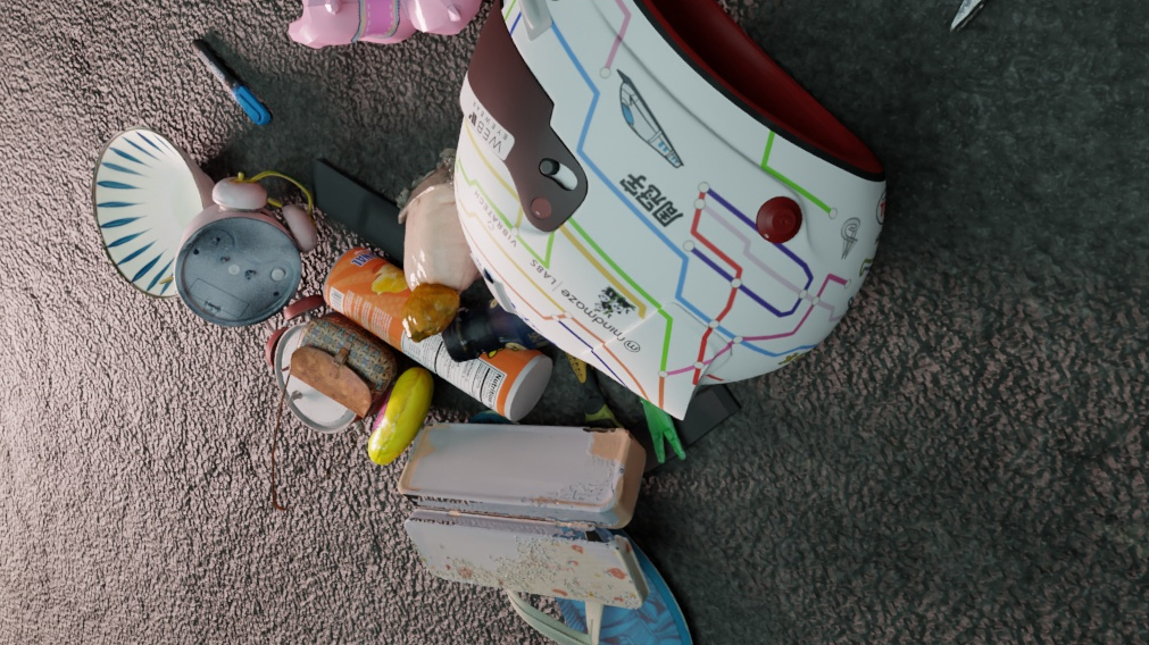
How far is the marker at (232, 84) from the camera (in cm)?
103.3
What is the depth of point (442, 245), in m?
0.81
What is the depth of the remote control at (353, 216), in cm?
96.3
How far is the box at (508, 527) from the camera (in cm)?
86.1
